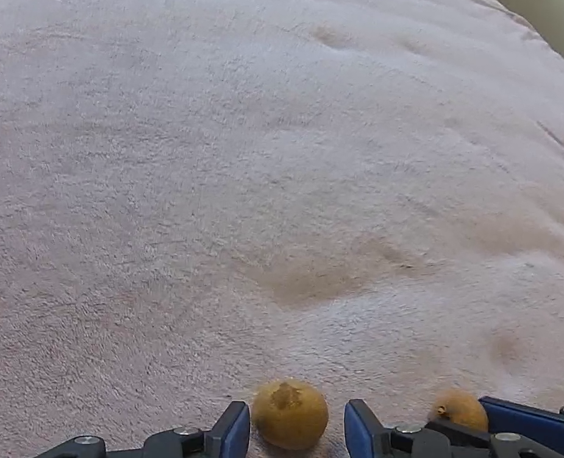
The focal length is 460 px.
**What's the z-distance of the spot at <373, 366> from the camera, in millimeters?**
about 189 millimeters

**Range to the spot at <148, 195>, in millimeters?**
about 217 millimeters

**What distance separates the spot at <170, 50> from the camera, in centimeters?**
about 31.0 centimeters

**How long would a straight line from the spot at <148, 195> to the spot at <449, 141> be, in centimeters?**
about 22.9 centimeters

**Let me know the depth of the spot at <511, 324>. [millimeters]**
about 229 millimeters

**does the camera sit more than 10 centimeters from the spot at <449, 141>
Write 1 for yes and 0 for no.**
1

